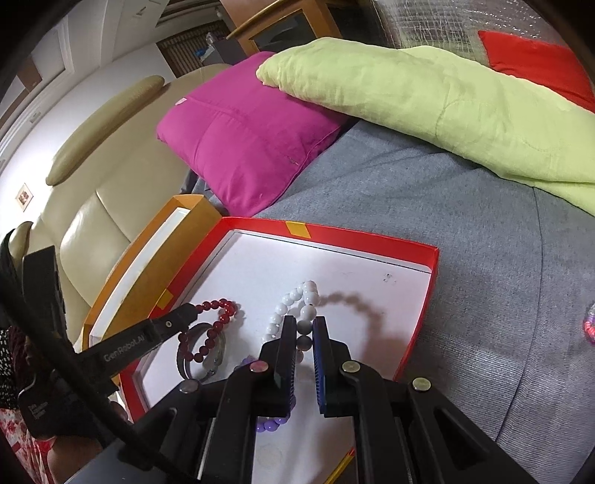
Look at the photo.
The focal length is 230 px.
Query: Estimate the distance from the camera to the spot at [154, 159]. Report lengths in inches. No need to be exact. Don't use digits.
Result: Seventeen inches.
Query: Estimate the distance from the camera to the spot at [268, 420]. Report lengths in inches. No need to be exact. Don't use digits.
Result: Five inches.
Query: Estimate the distance from the camera to the spot at [404, 111]. Report lengths in inches. No need to be exact. Don't use digits.
Result: Eight inches.
